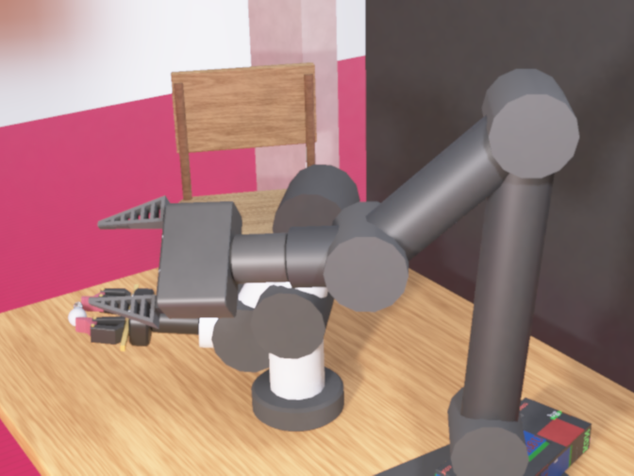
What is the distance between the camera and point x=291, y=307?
1.27 m

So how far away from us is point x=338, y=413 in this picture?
1.36 m

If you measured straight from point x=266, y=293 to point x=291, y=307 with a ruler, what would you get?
0.04 m

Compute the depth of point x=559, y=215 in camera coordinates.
1.59 m

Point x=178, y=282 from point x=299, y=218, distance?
0.30 m

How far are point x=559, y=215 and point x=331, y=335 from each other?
0.39 m

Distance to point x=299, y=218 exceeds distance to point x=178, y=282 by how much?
0.27 m

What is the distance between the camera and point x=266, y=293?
1.28 m

